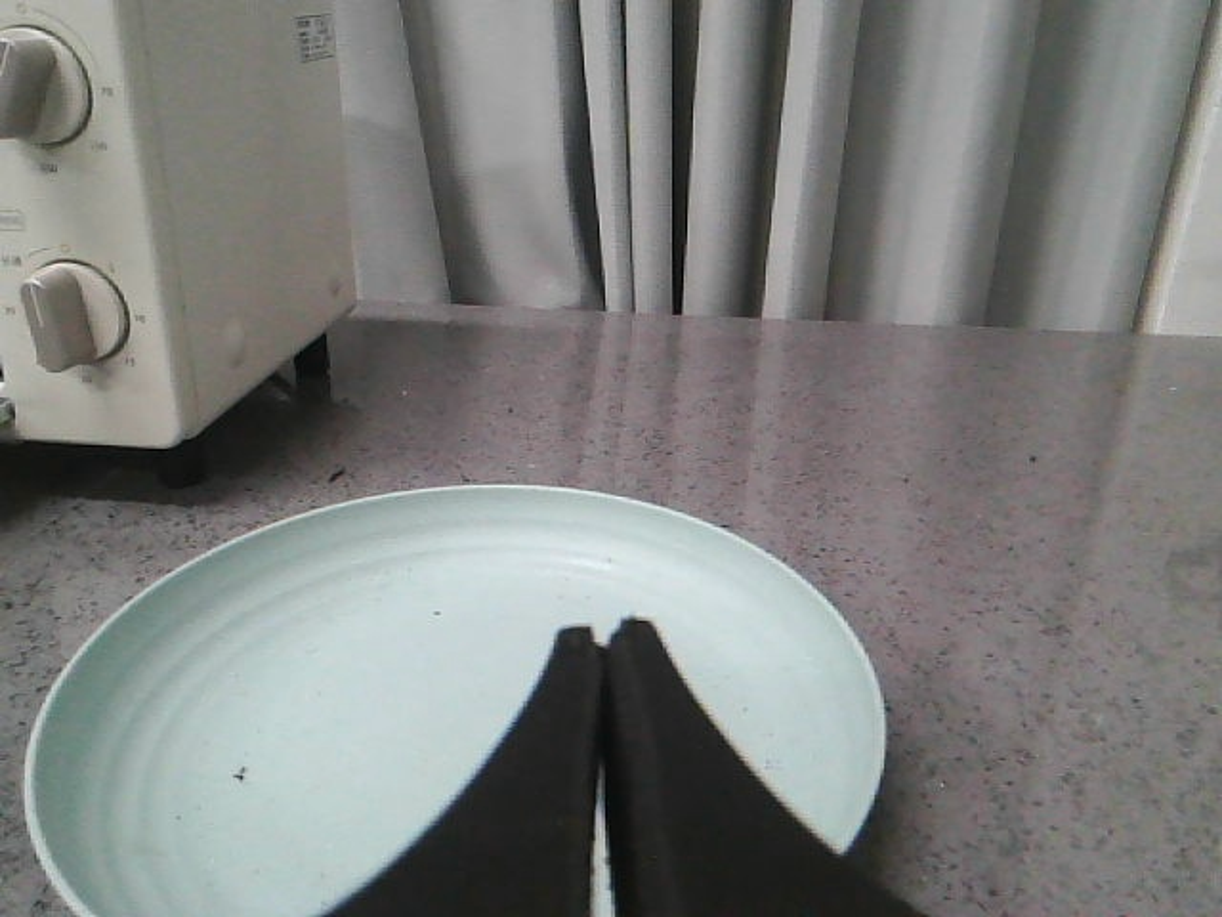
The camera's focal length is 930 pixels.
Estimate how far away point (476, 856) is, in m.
0.067
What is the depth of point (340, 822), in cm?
21.3
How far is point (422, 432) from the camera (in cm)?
44.2
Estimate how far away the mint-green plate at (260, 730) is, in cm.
21.6
